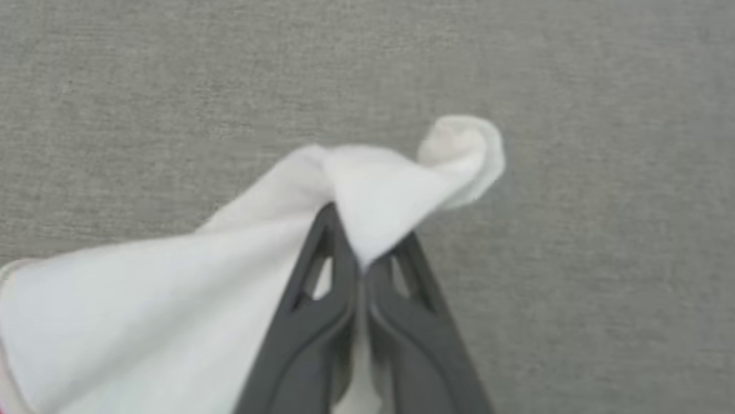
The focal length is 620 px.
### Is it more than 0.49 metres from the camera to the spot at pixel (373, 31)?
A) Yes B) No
B) No

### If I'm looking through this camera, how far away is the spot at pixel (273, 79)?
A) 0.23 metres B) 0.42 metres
A) 0.23 metres

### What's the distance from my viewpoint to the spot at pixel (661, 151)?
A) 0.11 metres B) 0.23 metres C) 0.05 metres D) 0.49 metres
B) 0.23 metres

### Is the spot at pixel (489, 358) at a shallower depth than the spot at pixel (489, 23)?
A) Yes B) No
A) Yes

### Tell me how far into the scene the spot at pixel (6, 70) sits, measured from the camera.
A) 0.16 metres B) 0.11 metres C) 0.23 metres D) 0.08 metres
C) 0.23 metres

